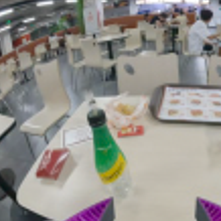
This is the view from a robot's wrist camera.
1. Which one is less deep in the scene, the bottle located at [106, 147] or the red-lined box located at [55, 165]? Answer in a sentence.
In the depth comparison of the bottle located at [106, 147] and the red-lined box located at [55, 165], the closer one is the bottle.
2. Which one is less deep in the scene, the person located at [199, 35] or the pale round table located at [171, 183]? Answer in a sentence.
In the depth comparison of the person located at [199, 35] and the pale round table located at [171, 183], the closer one is the pale round table.
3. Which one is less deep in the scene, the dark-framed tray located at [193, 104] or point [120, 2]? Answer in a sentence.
In the depth comparison of the dark-framed tray located at [193, 104] and point [120, 2], the closer one is the dark-framed tray located at [193, 104].
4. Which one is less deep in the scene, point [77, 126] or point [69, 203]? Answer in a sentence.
In the depth comparison of point [77, 126] and point [69, 203], the closer one is point [69, 203].
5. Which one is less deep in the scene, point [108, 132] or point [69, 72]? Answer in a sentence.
In the depth comparison of point [108, 132] and point [69, 72], the closer one is point [108, 132].
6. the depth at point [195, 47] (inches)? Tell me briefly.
Point [195, 47] has a depth from the camera of 86.7 inches.
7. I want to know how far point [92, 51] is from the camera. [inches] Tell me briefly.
The scene depth at point [92, 51] is 93.8 inches.
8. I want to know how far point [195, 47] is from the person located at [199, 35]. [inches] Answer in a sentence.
In the real scene, point [195, 47] and the person located at [199, 35] are separated by 8.4 inches, point to point.
